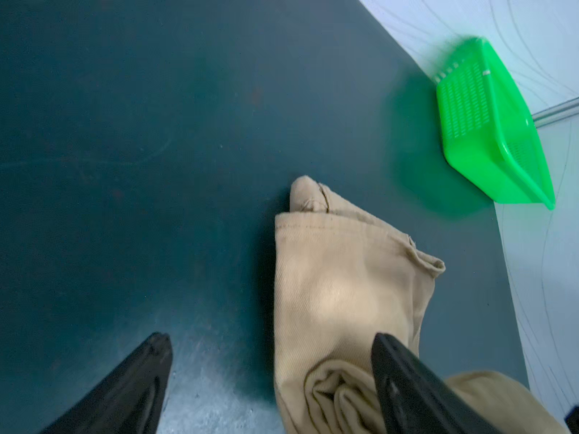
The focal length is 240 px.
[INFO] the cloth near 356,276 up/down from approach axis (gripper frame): down by 4.0 cm
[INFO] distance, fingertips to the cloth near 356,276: 11.6 cm
